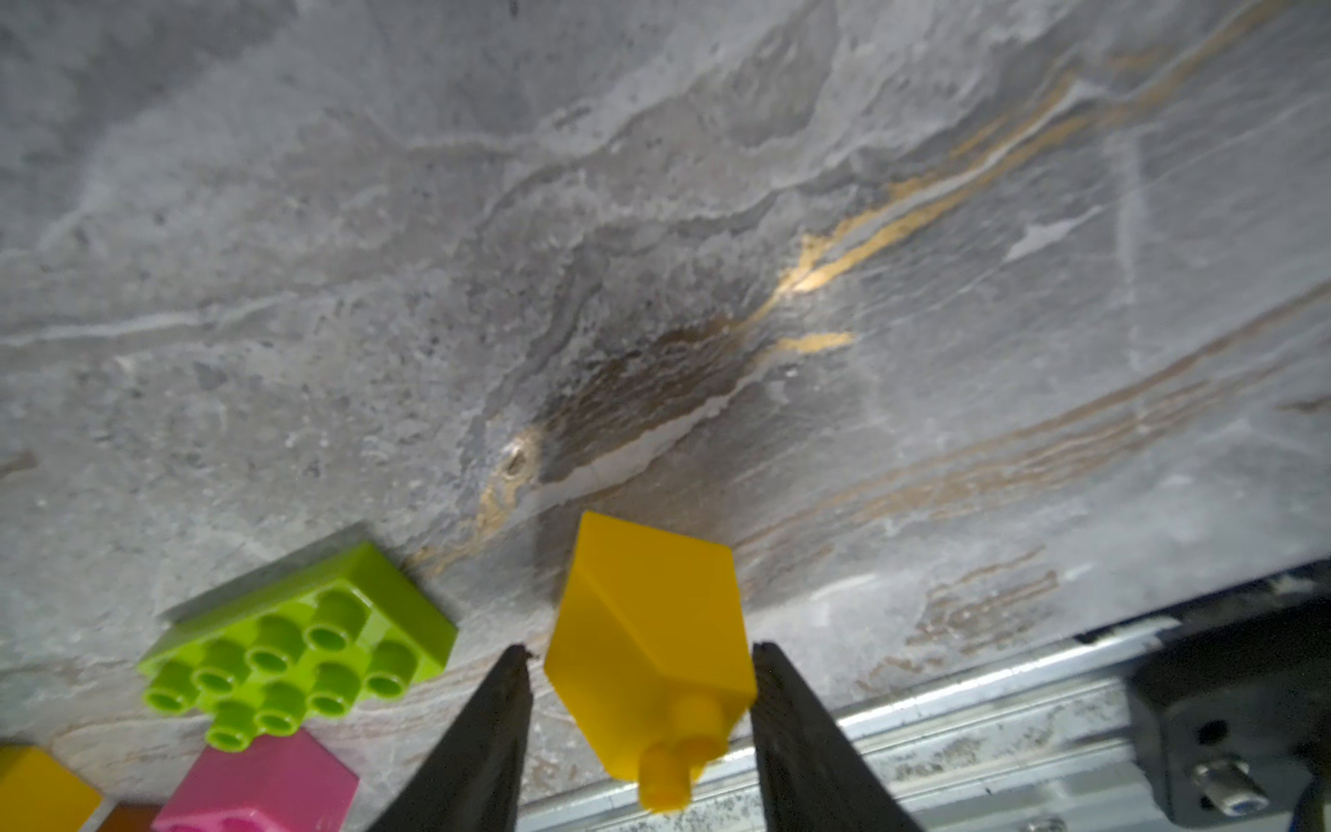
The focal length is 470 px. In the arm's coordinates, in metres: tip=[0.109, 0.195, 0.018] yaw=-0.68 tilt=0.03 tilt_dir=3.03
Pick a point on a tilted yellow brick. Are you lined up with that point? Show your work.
Tilted yellow brick: pixel (649, 634)
Where the gripper would land: (648, 673)
Gap right in the picture ≈ 0.001 m
Gap up in the picture ≈ 0.023 m
Picture right, in the arm's axes = (cos(yaw), sin(yaw)) = (cos(-0.68), sin(-0.68)) = (0.778, -0.629)
Picture up, in the arm's axes = (-sin(yaw), cos(yaw)) = (0.629, 0.778)
Move = gap right × picture right + gap up × picture up = 0.001 × (0.778, -0.629) + 0.023 × (0.629, 0.778) = (0.015, 0.017) m
New position = tip + move = (0.109, 0.195) + (0.015, 0.017) = (0.124, 0.212) m
Length of the move = √(0.015² + 0.017²) = 0.023 m
Lined up (within 0.02 m)? 0.023 ≥ 0.02, so no
